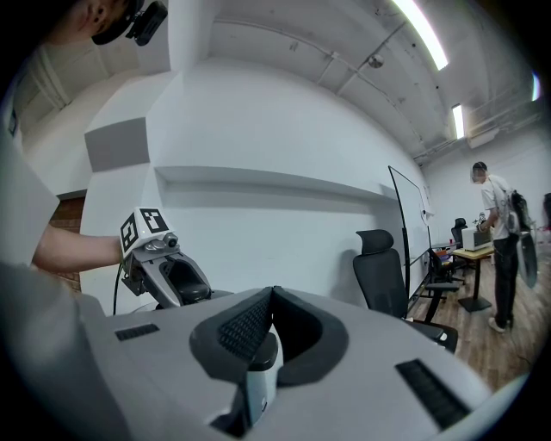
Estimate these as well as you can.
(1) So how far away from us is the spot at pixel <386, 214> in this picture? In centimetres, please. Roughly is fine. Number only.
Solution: 126
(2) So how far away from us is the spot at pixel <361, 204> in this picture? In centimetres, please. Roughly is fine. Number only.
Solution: 109
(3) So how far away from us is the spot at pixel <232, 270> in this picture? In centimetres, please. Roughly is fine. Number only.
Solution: 63
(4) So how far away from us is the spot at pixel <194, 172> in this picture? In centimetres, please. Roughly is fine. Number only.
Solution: 55
